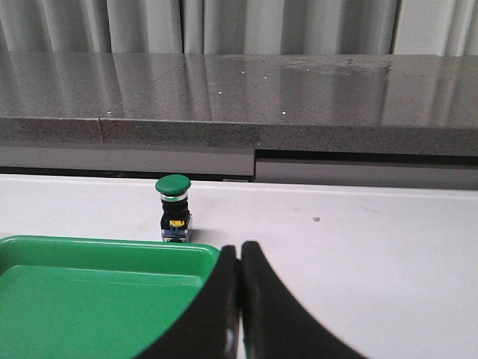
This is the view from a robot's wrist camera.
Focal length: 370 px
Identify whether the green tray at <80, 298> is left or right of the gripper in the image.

Left, that's it.

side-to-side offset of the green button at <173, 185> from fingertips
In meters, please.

0.073 m to the left, roughly.

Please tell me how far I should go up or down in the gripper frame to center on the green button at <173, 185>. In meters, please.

It's 0.082 m down.

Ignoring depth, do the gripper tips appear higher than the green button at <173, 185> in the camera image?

No.

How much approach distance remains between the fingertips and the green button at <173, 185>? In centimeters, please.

Around 26.7 cm forward.

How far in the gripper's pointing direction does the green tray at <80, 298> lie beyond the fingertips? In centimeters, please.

Around 18.7 cm forward.

